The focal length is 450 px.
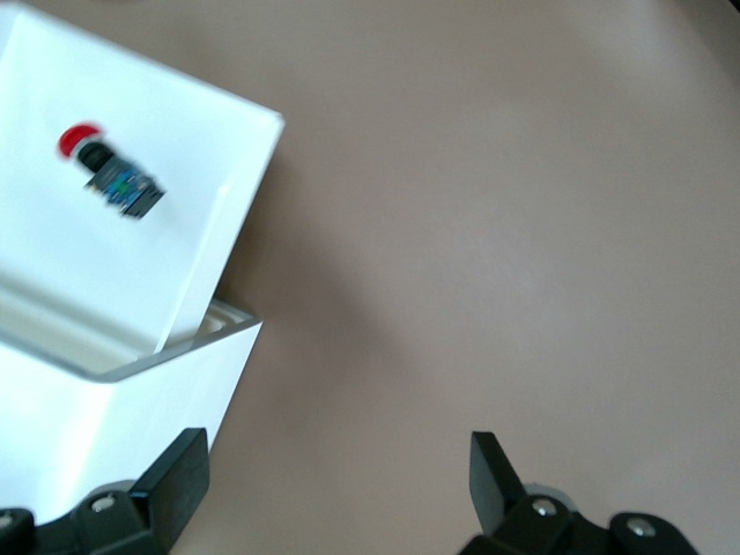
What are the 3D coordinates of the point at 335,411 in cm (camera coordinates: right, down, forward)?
(-4.3, 15.4, 52.3)

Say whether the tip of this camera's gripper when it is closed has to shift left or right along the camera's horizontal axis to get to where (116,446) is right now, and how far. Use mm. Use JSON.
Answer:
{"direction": "left", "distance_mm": 161}

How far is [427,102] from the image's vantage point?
496 mm

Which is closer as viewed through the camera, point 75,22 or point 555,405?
point 555,405

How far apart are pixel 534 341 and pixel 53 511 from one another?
17.41 inches

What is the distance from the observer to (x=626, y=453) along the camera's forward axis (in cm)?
49.2

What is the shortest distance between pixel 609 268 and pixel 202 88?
17.43 inches

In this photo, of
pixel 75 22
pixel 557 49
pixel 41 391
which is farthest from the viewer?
pixel 75 22

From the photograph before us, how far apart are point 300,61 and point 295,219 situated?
0.587ft

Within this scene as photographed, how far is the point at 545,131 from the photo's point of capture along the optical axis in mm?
485

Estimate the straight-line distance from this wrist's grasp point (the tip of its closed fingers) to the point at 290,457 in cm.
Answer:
40.8

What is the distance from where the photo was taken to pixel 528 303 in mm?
495

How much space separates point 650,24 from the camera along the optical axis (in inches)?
18.46

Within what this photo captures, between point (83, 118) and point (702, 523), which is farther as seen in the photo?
point (702, 523)

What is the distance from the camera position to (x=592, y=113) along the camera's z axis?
0.479 metres

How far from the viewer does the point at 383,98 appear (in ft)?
1.641

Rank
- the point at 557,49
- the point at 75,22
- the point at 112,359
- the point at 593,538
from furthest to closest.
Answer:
the point at 75,22 > the point at 557,49 > the point at 112,359 > the point at 593,538

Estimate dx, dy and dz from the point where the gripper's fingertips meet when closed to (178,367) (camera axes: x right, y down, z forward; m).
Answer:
(-0.137, 0.007, 0.176)

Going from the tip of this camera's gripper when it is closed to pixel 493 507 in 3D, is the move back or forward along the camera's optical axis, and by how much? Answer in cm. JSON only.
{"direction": "back", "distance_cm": 4.4}

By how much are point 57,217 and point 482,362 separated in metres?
0.442

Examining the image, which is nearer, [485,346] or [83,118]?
[83,118]

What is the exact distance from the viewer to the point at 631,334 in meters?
0.486

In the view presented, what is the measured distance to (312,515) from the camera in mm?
533

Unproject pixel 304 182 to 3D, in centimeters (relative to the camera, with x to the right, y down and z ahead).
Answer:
(-7.8, -11.2, 51.3)

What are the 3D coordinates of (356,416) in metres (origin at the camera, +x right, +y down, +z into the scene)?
(-0.019, 0.160, 0.521)

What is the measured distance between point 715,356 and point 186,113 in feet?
1.908

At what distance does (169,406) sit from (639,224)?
19.46 inches
